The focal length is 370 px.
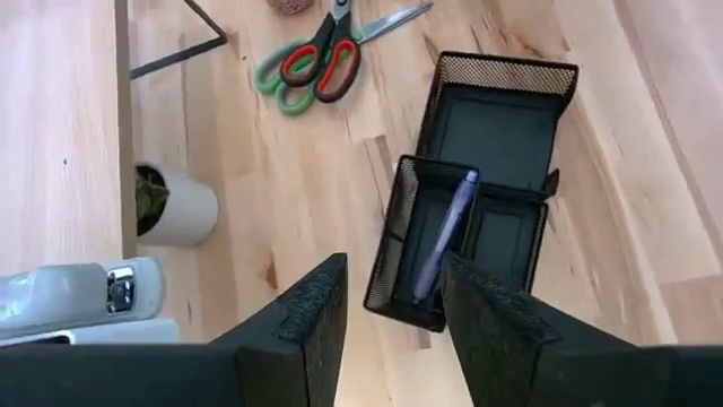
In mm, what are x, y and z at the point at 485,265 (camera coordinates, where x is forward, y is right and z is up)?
(309, 102, -49)

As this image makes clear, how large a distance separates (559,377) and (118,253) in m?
0.251

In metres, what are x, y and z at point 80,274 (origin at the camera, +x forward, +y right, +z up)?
(0.176, -0.138, -0.033)

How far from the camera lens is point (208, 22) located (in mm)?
405

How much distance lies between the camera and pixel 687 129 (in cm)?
28.9

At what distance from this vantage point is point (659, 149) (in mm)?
292

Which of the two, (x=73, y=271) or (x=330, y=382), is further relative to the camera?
(x=73, y=271)

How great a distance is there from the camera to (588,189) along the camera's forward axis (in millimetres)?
300

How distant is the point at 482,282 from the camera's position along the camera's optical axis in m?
0.084

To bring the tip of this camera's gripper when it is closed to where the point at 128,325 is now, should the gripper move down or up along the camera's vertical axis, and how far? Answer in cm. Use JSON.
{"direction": "down", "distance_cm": 3.9}

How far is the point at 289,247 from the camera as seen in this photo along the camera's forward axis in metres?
0.357

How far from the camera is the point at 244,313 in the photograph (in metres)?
0.356

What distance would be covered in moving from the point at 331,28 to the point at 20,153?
0.281m

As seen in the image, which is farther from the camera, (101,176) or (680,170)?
(680,170)

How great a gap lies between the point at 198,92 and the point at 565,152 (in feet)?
1.274

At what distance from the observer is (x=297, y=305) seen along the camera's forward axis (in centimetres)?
7.1

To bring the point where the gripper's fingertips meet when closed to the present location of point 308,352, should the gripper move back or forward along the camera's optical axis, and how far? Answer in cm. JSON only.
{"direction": "back", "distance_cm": 5.0}

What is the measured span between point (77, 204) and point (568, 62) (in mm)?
402

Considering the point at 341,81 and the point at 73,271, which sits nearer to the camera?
the point at 73,271

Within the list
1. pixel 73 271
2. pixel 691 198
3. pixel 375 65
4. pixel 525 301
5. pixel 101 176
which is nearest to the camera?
pixel 525 301

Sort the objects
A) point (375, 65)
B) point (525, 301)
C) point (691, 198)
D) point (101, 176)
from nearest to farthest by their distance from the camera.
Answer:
point (525, 301), point (101, 176), point (691, 198), point (375, 65)

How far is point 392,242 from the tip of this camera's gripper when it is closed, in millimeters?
200

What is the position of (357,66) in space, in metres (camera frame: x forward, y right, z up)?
(0.357, -0.007, 0.138)

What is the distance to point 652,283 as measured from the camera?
27.7 cm

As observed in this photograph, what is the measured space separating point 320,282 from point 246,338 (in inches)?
1.08

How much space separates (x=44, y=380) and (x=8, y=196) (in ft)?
1.058

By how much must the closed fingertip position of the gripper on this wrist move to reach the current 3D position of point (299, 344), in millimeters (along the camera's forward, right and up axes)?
(-52, -20, -3)
